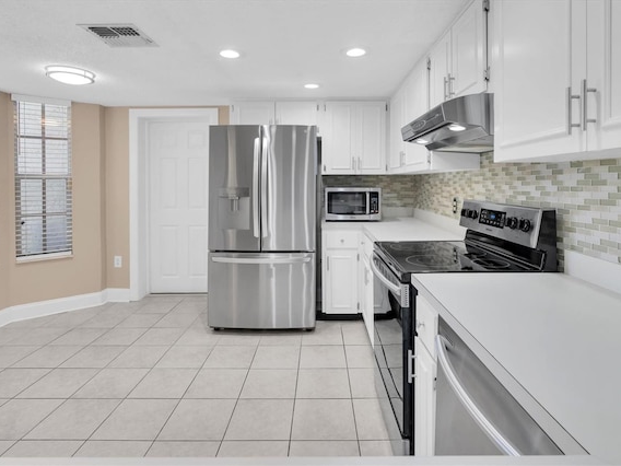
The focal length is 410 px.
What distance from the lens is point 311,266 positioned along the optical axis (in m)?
3.50

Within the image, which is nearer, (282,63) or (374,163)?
(282,63)

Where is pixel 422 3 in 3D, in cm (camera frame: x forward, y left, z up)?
(198, -55, 112)

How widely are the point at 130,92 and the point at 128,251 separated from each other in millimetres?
1719

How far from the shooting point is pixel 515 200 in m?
2.12

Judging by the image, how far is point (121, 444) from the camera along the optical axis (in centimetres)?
204

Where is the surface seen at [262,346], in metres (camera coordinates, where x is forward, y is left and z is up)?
(3.30, 0.38, -0.91)

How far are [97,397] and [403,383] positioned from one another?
1863 millimetres

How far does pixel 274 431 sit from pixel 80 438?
3.21ft

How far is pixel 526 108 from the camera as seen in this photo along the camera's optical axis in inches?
52.4

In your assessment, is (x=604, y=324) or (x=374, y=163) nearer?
(x=604, y=324)

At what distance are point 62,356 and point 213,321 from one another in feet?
3.70

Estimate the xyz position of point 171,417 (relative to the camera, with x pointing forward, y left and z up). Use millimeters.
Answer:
(2265, 764, -1010)

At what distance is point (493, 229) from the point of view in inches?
83.1

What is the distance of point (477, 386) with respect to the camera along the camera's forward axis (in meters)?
1.01

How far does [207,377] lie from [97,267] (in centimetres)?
244

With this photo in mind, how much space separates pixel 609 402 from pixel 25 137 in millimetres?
4798

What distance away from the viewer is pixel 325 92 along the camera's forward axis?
12.3ft

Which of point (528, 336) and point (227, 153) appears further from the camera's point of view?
point (227, 153)

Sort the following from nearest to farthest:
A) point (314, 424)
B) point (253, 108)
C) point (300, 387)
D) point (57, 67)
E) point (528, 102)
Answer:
point (528, 102), point (314, 424), point (300, 387), point (57, 67), point (253, 108)

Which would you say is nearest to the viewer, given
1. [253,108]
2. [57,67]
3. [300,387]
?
[300,387]

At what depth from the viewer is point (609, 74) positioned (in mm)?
945

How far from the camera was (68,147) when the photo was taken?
13.9 ft
